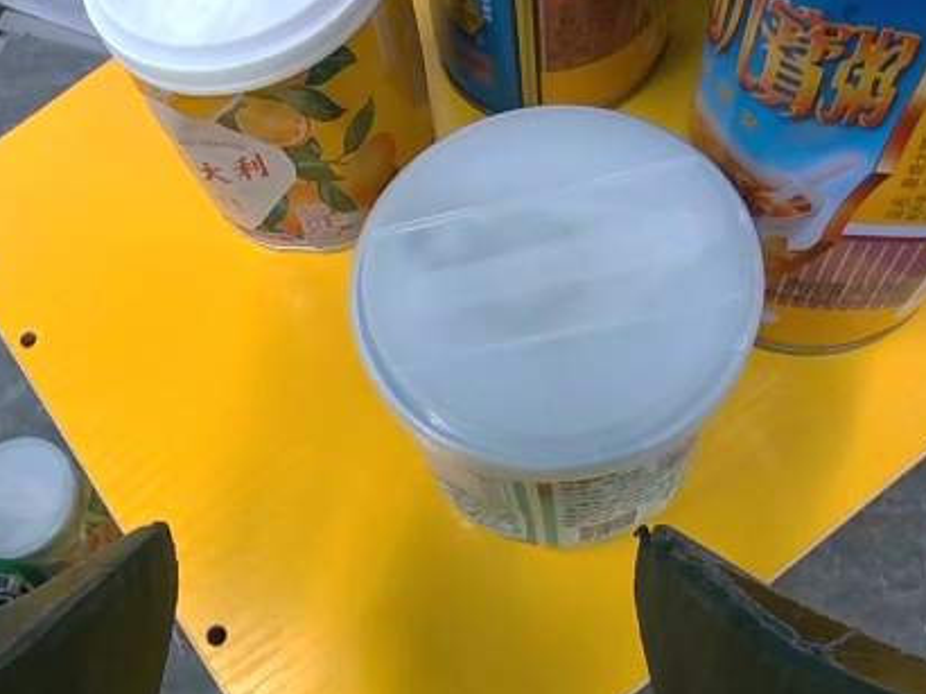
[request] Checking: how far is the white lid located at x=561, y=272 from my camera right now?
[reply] 144 millimetres
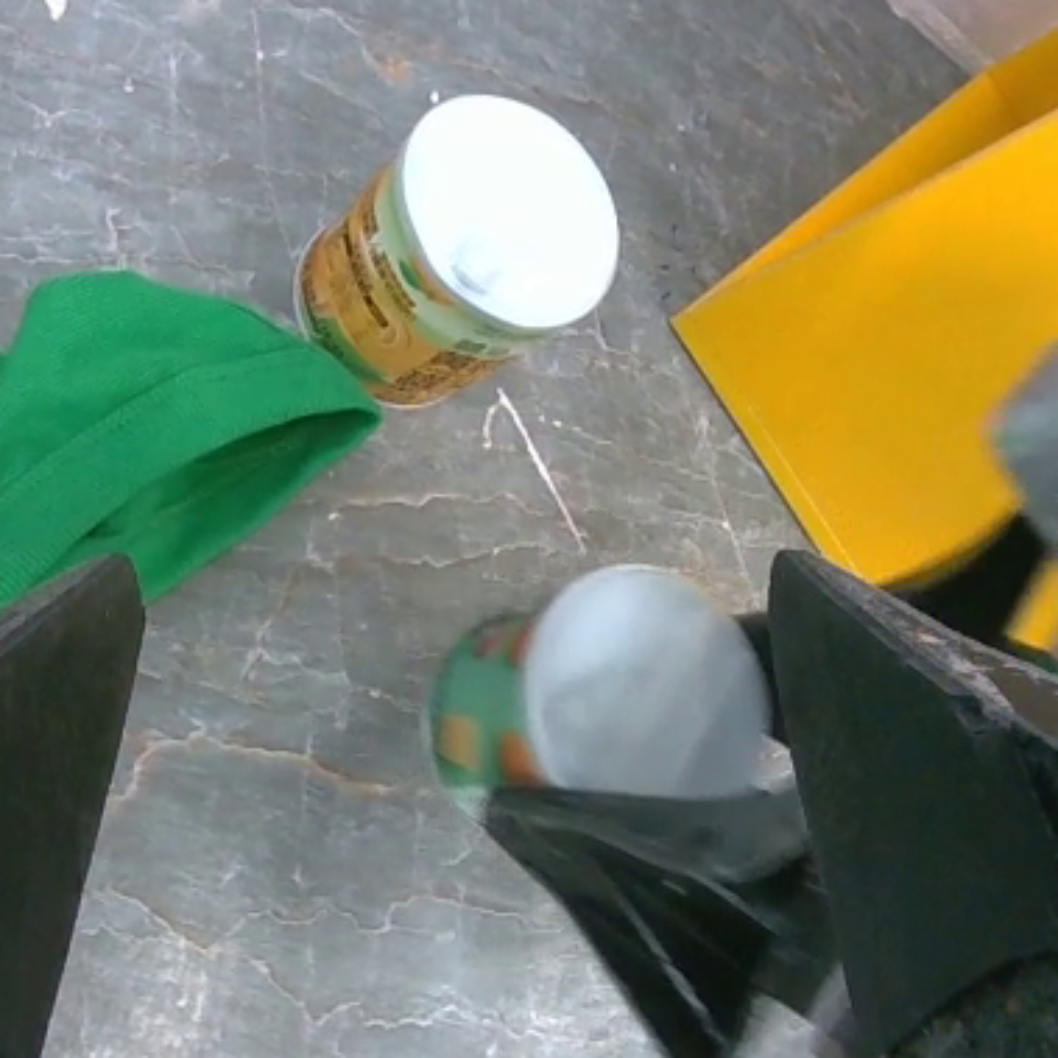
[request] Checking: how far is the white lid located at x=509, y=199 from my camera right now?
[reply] 323 millimetres
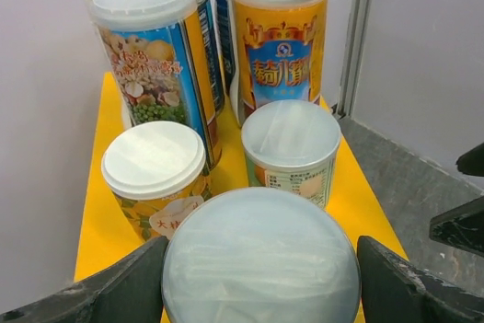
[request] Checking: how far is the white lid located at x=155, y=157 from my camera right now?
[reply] 225 millimetres
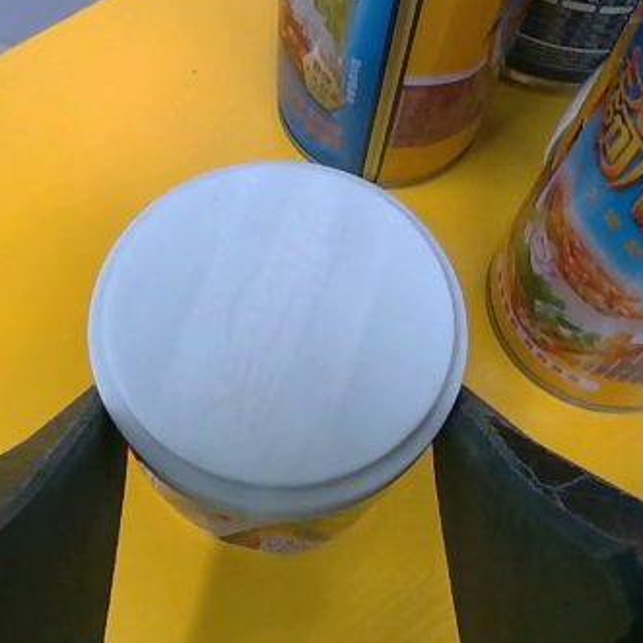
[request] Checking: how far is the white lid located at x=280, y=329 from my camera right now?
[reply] 124 millimetres
